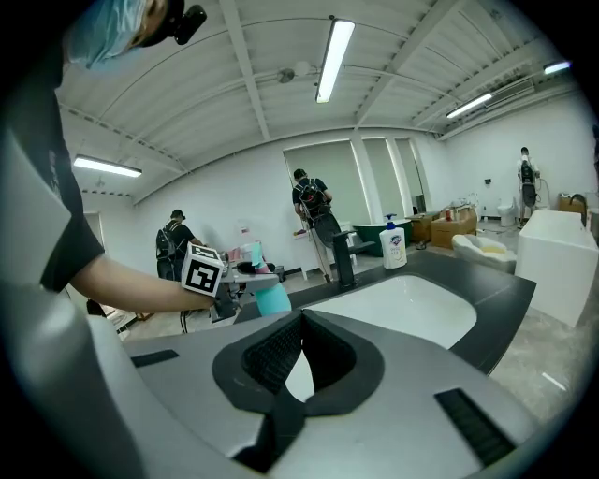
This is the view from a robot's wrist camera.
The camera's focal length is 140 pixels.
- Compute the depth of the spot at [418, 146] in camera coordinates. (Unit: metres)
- 2.693 metres.
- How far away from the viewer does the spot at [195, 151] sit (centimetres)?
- 212.0 centimetres.
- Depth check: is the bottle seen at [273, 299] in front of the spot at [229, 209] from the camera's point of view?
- Yes.
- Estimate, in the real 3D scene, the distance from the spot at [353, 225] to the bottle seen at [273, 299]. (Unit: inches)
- 109.3 inches.
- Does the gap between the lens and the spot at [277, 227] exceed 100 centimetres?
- Yes.
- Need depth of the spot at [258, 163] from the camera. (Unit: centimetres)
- 259.5 centimetres.
